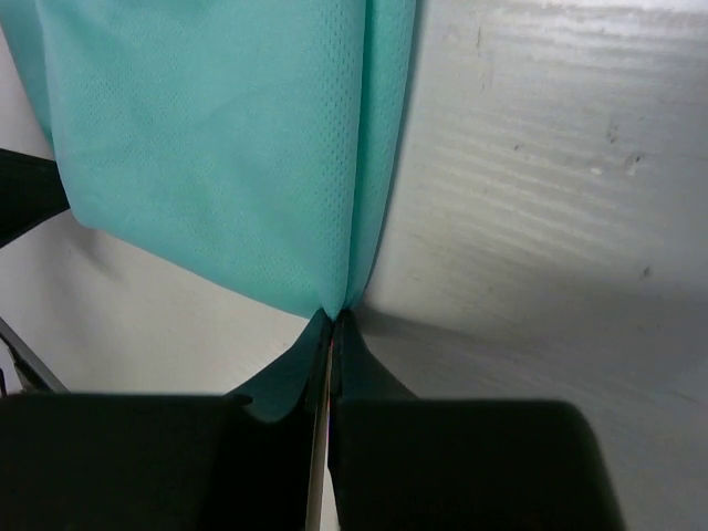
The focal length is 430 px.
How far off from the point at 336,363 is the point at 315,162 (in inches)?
2.25

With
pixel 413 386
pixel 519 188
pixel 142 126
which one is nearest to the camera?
pixel 519 188

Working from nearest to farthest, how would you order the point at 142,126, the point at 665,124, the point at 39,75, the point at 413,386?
the point at 665,124, the point at 413,386, the point at 142,126, the point at 39,75

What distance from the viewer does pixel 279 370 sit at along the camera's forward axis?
3.60 inches

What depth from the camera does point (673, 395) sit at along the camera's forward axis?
0.094 metres

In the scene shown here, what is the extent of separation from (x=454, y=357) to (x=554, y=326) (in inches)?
1.25

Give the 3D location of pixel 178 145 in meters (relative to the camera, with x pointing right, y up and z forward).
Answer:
(-0.065, 0.047, 0.159)

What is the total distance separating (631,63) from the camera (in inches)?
3.12

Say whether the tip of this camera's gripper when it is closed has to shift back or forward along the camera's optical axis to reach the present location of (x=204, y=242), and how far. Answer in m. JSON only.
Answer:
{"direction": "forward", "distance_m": 0.019}

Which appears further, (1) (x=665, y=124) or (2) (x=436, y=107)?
(2) (x=436, y=107)

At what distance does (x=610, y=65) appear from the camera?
0.081 m

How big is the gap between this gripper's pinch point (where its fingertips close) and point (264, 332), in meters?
0.048

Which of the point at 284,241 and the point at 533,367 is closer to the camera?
the point at 533,367

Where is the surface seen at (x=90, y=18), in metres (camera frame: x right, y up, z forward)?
(-0.100, 0.096, 0.162)

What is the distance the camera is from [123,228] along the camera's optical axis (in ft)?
0.657

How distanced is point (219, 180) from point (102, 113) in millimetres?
71

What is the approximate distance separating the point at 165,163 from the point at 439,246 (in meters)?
0.114

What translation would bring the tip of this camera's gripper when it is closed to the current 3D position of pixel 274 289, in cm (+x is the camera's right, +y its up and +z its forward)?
(-2.2, 1.0, 0.4)

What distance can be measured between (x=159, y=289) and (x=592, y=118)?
21.8 centimetres

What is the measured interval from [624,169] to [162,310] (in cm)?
22.9

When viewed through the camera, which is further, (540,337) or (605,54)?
(540,337)

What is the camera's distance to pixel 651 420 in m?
0.098

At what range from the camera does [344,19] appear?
0.102m

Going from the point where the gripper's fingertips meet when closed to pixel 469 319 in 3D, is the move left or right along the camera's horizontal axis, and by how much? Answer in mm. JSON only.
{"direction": "right", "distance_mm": 38}

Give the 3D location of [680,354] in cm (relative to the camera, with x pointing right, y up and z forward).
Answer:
(6.9, -1.7, 9.0)

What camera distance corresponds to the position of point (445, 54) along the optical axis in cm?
10.0

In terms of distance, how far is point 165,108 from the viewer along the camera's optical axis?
15.6 cm
